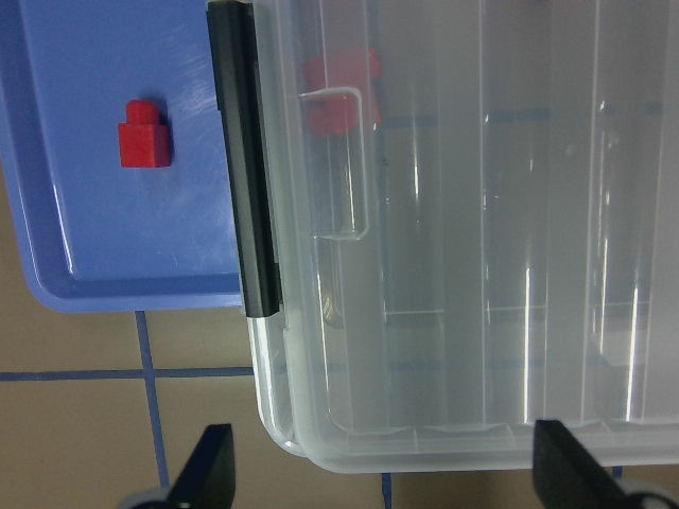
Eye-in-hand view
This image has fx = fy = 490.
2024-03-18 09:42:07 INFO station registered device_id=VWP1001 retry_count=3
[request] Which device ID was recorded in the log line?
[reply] VWP1001
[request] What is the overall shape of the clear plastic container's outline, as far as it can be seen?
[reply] Rectangular with rounded corners
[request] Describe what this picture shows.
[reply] A robot gripper's view looks down on a blue tray holding a small red block, next to a clear plastic container with a red object seen through it, on a tan surface with blue grid lines.
[request] Distance of the spot at pixel (142,215) from the lens? [millimeters]
[reply] It's 466 millimeters away.
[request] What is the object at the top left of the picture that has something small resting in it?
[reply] A blue tray
